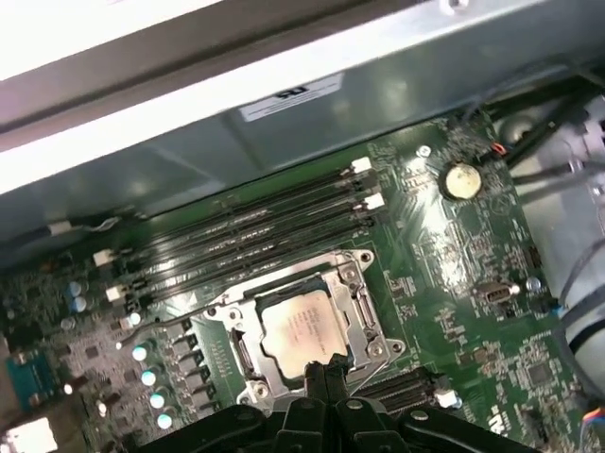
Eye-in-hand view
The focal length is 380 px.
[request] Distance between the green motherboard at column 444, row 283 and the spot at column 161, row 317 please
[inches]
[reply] 6.6in.
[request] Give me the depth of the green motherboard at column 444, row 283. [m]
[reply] 0.220m.
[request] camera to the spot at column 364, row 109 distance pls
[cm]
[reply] 15.1cm.
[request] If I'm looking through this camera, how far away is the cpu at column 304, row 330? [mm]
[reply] 211mm.
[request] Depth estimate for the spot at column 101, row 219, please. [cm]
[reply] 19.1cm.
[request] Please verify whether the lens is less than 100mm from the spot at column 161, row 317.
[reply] No.
